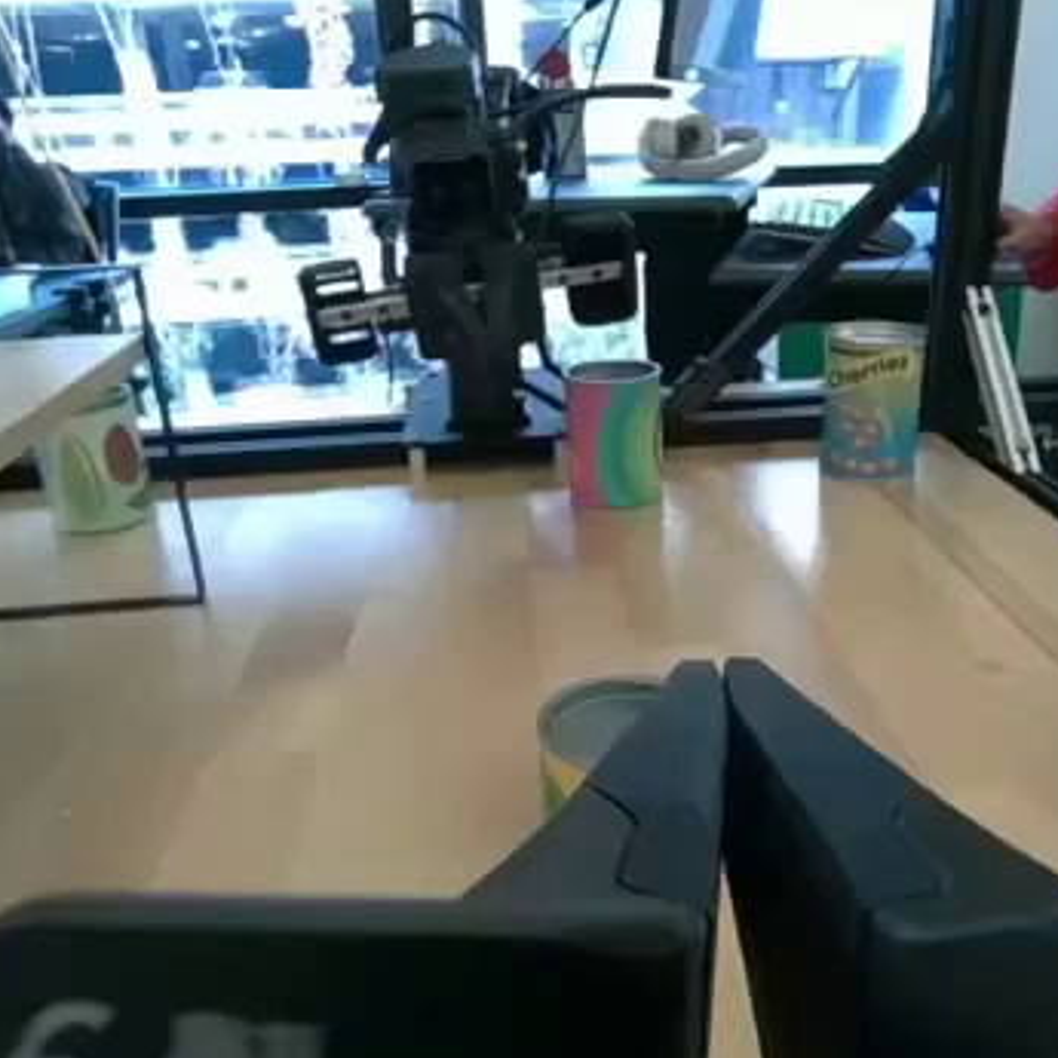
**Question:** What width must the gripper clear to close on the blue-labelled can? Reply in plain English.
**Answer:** 62 mm, roughly.

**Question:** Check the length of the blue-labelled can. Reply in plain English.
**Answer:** Best guess, 104 mm.

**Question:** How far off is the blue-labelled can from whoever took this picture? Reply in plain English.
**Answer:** Estimated at 656 mm.

